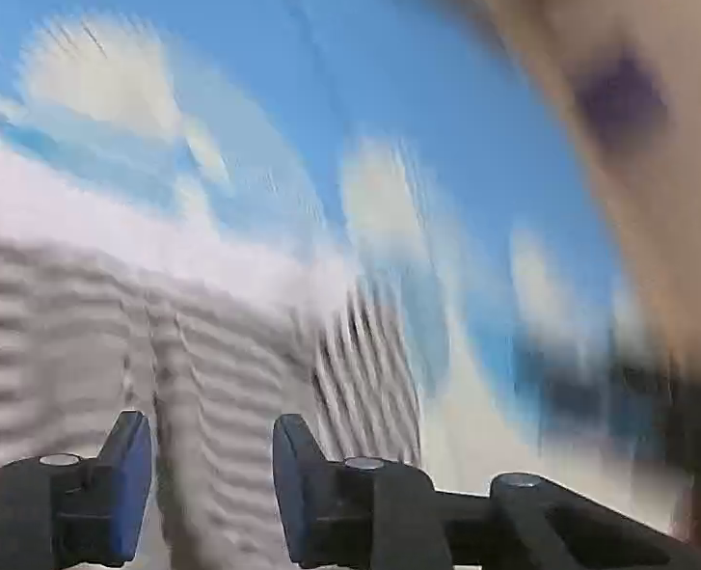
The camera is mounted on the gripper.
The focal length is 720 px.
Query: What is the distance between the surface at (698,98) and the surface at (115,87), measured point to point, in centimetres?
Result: ~151.9 centimetres.
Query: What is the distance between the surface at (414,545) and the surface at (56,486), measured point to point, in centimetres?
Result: ~4.9 centimetres.
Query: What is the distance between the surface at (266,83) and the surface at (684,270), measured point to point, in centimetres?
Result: ~124.6 centimetres.
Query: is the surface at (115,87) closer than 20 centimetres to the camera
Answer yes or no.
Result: No.
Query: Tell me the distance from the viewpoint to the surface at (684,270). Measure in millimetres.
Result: ~1549 millimetres.
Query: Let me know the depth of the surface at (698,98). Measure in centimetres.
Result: ~157.1 centimetres.
